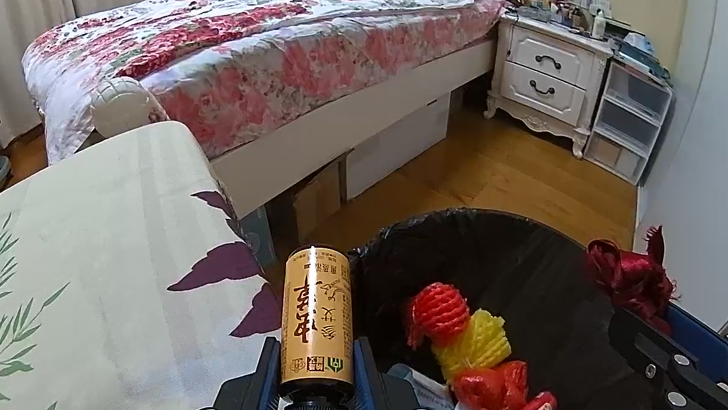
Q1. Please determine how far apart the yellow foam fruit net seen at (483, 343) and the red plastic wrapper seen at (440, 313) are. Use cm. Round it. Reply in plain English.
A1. ~5cm

